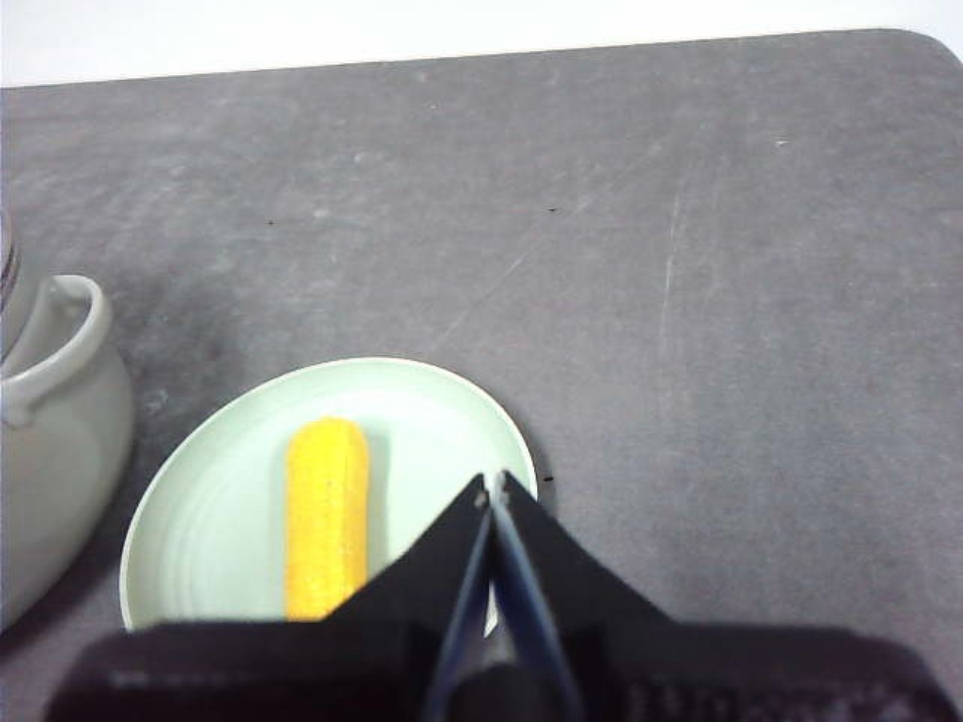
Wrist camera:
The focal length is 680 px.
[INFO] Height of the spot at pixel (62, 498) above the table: 56 mm.
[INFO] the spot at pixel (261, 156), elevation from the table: 0 mm.
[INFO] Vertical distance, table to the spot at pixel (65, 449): 73 mm.
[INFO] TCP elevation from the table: 197 mm.
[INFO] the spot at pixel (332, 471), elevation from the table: 41 mm.
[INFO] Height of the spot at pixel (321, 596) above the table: 39 mm.
